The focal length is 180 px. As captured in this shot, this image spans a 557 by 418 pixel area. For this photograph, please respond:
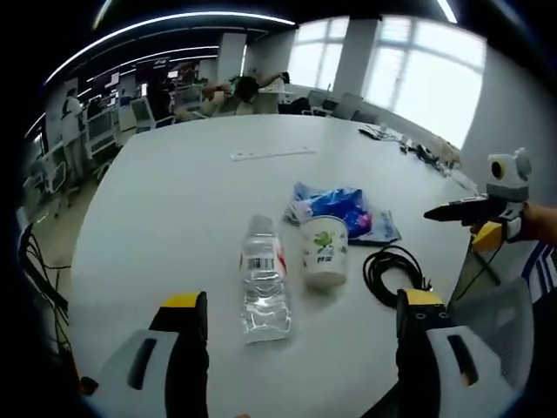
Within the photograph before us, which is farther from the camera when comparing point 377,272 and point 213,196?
point 213,196

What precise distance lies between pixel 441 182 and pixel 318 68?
3.54m

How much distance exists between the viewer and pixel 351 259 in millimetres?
285

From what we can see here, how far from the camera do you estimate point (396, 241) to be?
334 mm

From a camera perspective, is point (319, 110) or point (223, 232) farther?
point (319, 110)

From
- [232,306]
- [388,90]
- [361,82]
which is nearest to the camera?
[232,306]

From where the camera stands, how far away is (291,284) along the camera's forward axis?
23.6 cm

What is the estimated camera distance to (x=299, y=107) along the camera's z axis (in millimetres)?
2338

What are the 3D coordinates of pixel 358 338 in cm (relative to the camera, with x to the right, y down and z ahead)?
(7.8, 15.5, 18.6)

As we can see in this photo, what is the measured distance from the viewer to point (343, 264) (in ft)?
0.69

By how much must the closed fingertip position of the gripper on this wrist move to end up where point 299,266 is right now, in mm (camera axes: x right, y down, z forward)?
(7, 24, 136)

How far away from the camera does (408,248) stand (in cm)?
32.4

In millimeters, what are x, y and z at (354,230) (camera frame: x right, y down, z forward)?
(101, 26, 312)

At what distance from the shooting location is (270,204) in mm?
357

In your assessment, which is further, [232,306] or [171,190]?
[171,190]

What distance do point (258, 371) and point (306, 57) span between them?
14.973 ft

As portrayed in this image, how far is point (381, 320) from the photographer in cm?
20.6

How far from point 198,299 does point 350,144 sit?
84.1 centimetres

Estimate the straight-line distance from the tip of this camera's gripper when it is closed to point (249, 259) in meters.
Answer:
0.09

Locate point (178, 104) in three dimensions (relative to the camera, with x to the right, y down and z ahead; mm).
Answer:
(-1839, -1732, 2040)

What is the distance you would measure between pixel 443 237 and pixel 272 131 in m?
0.72

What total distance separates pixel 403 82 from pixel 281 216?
2.75 metres

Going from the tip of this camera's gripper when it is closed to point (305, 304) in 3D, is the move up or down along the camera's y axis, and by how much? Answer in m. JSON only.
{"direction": "down", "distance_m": 0.064}

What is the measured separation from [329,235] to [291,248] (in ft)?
0.25

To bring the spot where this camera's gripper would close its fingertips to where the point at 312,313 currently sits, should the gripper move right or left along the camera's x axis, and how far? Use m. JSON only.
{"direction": "right", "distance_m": 0.023}

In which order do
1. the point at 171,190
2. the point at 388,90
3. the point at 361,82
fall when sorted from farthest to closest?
1. the point at 361,82
2. the point at 388,90
3. the point at 171,190

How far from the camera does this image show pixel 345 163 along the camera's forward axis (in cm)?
58.3
